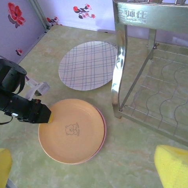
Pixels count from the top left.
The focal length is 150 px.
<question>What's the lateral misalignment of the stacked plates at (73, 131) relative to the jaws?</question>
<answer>2.3 cm left</answer>
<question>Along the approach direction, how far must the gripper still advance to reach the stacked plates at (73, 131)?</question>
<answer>32.1 cm</answer>
